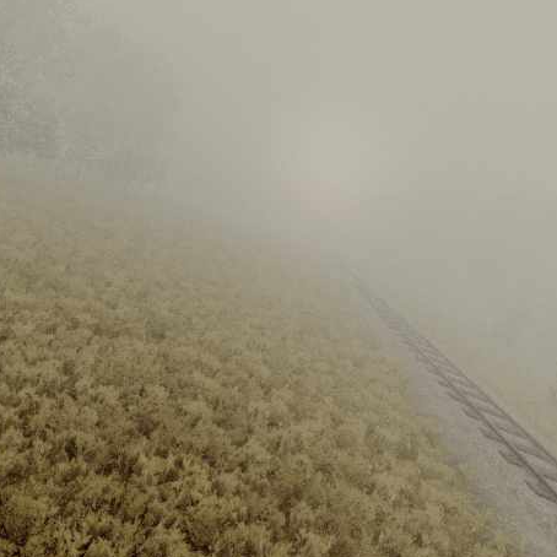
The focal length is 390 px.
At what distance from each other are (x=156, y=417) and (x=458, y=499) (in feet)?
22.9

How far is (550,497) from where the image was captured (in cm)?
1086

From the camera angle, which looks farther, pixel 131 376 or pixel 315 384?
pixel 315 384

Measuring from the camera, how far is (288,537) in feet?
23.1

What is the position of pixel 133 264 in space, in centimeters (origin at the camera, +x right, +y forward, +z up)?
(-634, 1648, 64)

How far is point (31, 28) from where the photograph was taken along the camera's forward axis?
78.4ft

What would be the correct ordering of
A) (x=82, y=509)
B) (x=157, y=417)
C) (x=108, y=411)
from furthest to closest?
1. (x=157, y=417)
2. (x=108, y=411)
3. (x=82, y=509)

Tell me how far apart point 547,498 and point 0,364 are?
1296 cm

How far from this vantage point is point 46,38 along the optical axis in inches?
961

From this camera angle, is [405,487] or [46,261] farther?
[46,261]

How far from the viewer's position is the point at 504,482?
11103 mm

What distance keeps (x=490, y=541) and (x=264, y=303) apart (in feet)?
42.0

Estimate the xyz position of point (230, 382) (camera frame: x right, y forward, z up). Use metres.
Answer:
(-1.36, 10.82, -2.74)

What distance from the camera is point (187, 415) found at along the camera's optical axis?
28.1 feet

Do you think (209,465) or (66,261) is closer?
(209,465)

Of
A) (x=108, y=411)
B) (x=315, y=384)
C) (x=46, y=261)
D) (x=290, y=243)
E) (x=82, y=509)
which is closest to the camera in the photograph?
(x=82, y=509)

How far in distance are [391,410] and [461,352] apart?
14.6 meters

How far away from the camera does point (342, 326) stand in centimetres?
2159

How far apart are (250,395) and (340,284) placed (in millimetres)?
25986

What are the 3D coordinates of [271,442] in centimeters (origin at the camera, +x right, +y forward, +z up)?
(-20, 895, -350)
